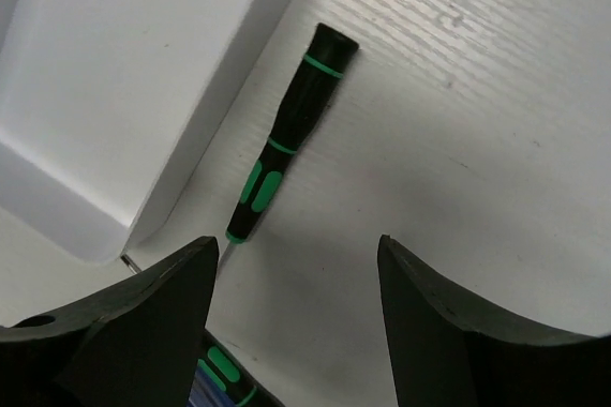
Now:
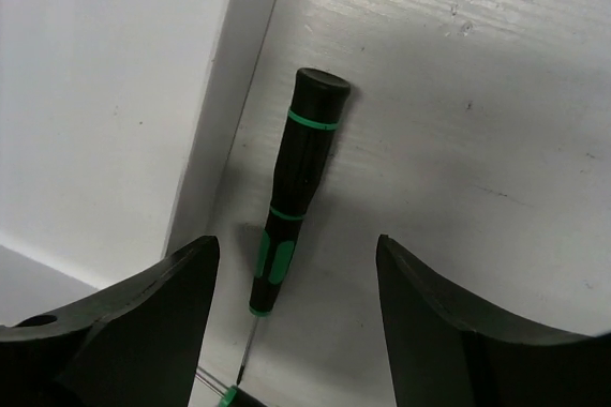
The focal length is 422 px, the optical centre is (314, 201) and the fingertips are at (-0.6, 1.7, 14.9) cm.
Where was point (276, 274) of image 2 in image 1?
[259, 203]
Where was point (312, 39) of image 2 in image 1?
[333, 2]
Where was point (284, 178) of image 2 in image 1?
[289, 111]
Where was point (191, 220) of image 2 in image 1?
[196, 137]
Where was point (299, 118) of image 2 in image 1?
[313, 61]
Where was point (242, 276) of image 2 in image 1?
[226, 198]
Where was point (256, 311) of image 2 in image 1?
[232, 236]
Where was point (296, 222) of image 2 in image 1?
[288, 155]
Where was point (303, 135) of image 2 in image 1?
[313, 77]
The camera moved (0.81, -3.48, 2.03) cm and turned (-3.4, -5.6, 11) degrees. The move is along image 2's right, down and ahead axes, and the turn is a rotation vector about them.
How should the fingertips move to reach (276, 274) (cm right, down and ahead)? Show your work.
Match in image 1: (259, 203)
Lens distortion: small
Without the rotation = (259, 203) rotated by (3.4, 5.6, -11) degrees = (299, 185)
Parallax in y = 185 - 274 = -89 px
Pixels from centre = 185 - 201 = -16 px
Depth = (focal length * move down - pixels from centre * move ahead) / parallax = (422 * (-3.48) - (-16) * 2.03) / (-89) = (-1468.56 - (-32.48)) / (-89) = -1436.08 / (-89) = 16.1 cm
Right of the camera = (x - centre x) * depth / focal length = (276 - 314) * 16.1 / 422 = -1.4 cm
Down from the camera = (y - centre y) * depth / focal length = (274 - 201) * 16.1 / 422 = 2.8 cm
From the fingertips = (right, down, depth) - fingertips = (-1.4, 2.8, 16.1) - (-0.6, 1.7, 14.9) = (-0.8, 1.1, 1.2) cm
If I closed now, would that point be between the fingertips? maybe
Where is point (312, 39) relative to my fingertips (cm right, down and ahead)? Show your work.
Match in image 1: (333, 2)
Lens distortion: small
Without the rotation = (333, 2) rotated by (3.4, 5.6, -11) degrees = (333, -34)
Parallax in y = -34 - 39 = -73 px
Pixels from centre = -34 - 201 = -235 px
Depth = (focal length * move down - pixels from centre * move ahead) / parallax = (422 * (-3.48) - (-235) * 2.03) / (-73) = (-1468.56 - (-477.05)) / (-73) = -991.51 / (-73) = 13.6 cm
Right of the camera = (x - centre x) * depth / focal length = (312 - 314) * 13.6 / 422 = -0.1 cm
Down from the camera = (y - centre y) * depth / focal length = (39 - 201) * 13.6 / 422 = -5.2 cm
From the fingertips = (right, down, depth) - fingertips = (-0.1, -5.2, 13.6) - (-0.6, 1.7, 14.9) = (0.5, -6.9, -1.3) cm
If I closed now, would that point be between the fingertips? no
